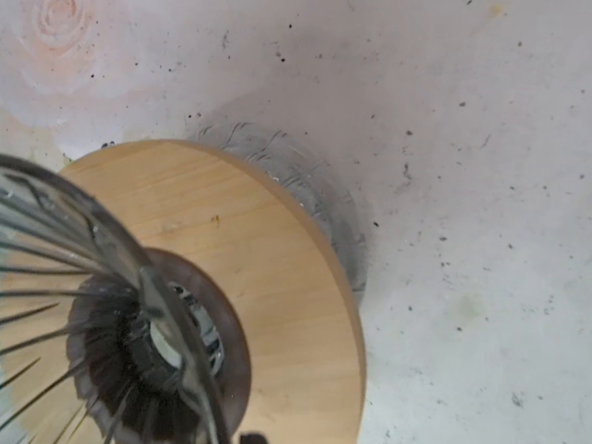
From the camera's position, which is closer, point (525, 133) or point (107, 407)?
point (107, 407)

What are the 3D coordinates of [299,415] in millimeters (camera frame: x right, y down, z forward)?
(-1, 47, 150)

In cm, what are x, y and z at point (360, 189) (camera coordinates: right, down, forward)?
(2.6, -1.4, 24.4)

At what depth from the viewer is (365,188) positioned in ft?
0.80

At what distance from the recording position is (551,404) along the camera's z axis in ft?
0.80

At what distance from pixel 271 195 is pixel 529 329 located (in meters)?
0.15

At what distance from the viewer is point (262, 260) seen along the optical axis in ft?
0.47

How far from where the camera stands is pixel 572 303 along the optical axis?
0.23 meters

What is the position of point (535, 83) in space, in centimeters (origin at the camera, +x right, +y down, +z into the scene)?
(9.1, -5.2, 22.1)

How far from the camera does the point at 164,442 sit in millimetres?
157

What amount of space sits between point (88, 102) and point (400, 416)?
210 mm

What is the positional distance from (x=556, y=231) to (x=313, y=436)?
0.14 metres

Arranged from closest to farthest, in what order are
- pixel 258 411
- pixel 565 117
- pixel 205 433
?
pixel 205 433 → pixel 258 411 → pixel 565 117

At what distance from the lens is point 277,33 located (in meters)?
0.24

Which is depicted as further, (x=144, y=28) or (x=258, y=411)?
(x=144, y=28)

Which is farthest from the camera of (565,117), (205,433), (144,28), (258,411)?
(144,28)

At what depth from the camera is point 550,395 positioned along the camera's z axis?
0.795ft

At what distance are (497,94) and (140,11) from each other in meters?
0.17

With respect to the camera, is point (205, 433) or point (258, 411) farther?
point (258, 411)

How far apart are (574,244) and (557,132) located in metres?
0.04

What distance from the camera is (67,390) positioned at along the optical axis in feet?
0.51

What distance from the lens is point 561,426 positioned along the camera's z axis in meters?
0.24
